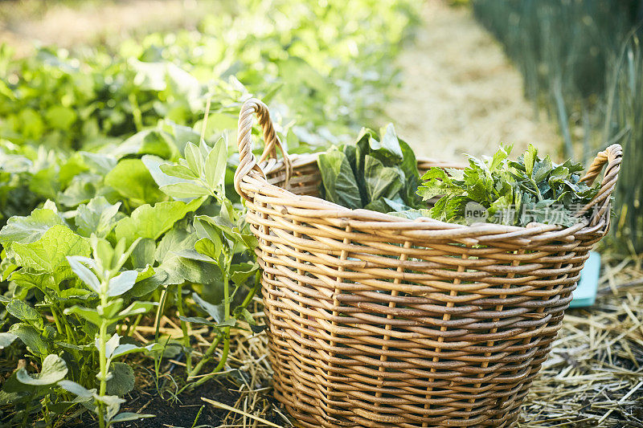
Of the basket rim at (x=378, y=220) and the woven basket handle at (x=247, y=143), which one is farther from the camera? the woven basket handle
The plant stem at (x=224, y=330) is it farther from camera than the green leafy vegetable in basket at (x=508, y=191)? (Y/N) Y
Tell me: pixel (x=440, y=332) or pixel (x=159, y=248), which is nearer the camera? pixel (x=440, y=332)
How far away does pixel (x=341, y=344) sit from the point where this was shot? 80.5 cm
